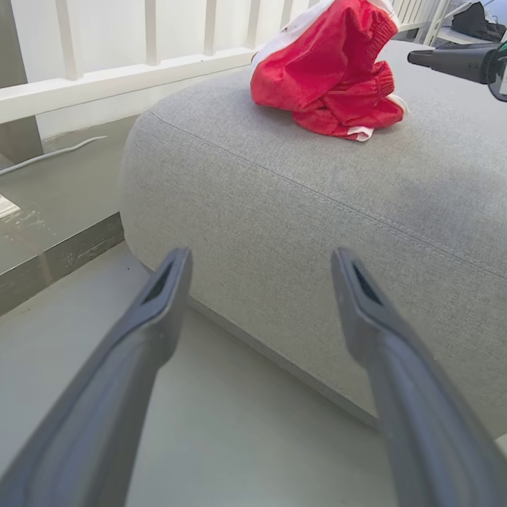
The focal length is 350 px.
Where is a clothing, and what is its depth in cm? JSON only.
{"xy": [318, 79], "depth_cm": 35.1}
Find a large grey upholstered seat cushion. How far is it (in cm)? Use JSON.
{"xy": [442, 198], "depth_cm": 32.6}
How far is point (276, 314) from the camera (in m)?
0.399
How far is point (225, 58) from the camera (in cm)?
91.6
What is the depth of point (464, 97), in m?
0.520
